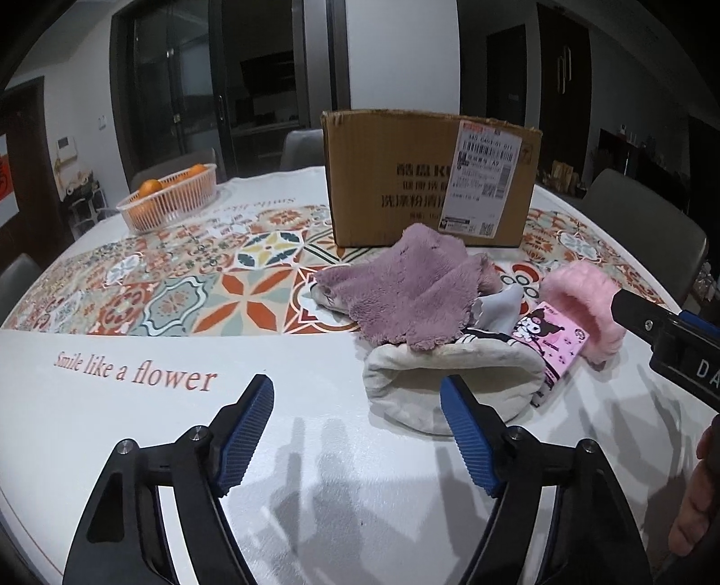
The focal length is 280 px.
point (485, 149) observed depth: 22 cm.
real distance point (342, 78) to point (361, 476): 156 cm.
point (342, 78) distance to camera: 106 cm.
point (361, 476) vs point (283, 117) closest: Point (361, 476).
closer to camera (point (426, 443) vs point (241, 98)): Point (426, 443).
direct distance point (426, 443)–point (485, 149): 27 cm.
